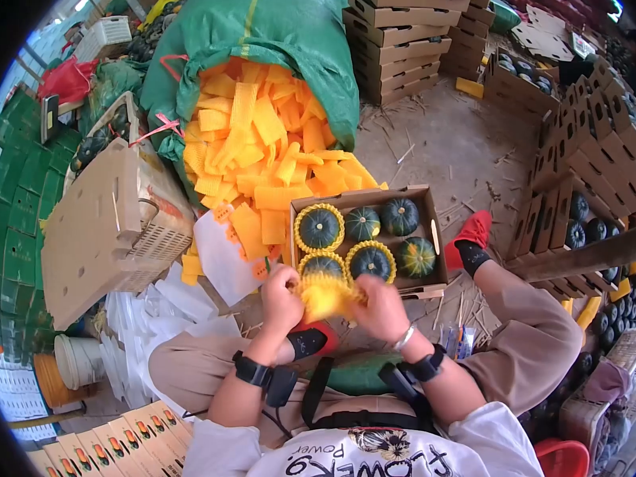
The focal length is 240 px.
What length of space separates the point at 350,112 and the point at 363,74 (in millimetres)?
313

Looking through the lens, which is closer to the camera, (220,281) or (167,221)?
(167,221)

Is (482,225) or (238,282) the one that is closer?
(482,225)

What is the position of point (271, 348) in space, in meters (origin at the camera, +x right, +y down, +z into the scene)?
(-0.071, 0.162, 0.333)

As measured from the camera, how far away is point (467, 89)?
755mm

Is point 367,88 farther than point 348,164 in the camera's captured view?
Yes

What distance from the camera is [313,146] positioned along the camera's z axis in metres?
0.671

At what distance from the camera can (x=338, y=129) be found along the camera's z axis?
1.892 feet

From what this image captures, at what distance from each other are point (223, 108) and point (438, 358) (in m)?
0.706

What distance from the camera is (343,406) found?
12.94 inches

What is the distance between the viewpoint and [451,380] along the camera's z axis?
260mm

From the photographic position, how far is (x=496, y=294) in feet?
1.330

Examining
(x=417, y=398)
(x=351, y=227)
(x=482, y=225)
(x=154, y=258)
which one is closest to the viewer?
(x=417, y=398)

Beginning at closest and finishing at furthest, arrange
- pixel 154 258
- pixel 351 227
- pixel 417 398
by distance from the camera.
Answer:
1. pixel 417 398
2. pixel 351 227
3. pixel 154 258

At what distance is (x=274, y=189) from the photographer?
1.973ft

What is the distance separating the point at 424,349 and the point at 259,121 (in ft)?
1.950

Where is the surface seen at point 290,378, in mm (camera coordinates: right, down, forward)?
(-43, 198, 306)

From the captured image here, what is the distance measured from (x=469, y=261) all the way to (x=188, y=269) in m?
0.832

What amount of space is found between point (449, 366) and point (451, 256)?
1.350 ft

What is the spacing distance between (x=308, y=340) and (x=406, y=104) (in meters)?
0.859

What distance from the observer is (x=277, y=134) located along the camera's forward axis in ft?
1.917

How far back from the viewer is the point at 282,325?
1.104 feet

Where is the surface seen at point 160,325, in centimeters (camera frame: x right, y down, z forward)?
(-55.7, 29.2, 68.1)
